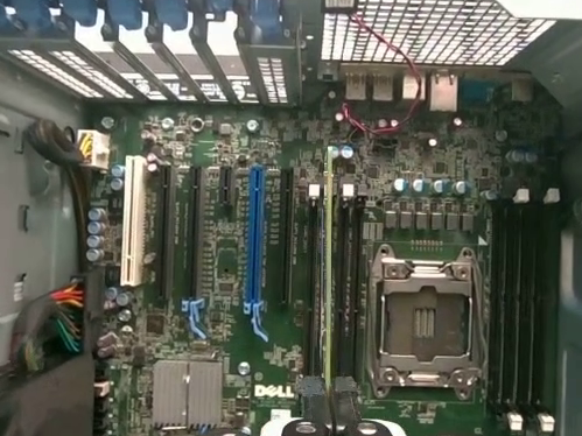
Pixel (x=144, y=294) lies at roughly 12.5 inches from the camera.
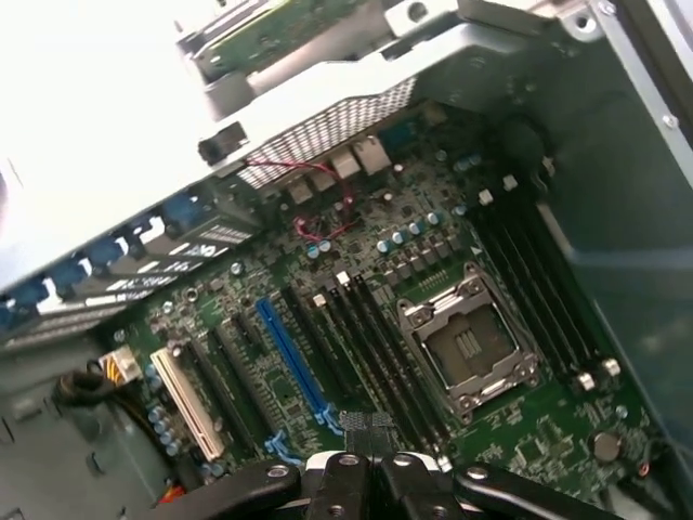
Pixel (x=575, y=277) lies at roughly 12.4 inches from the camera.
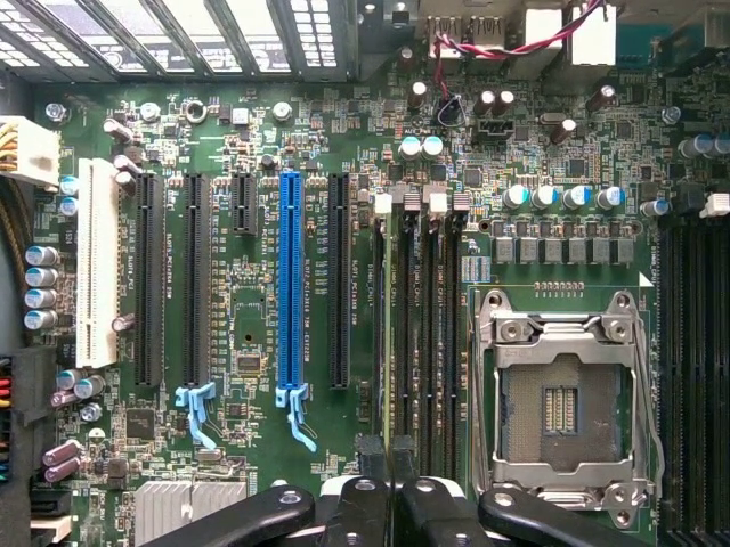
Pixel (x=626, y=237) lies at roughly 7.8 inches from the camera.
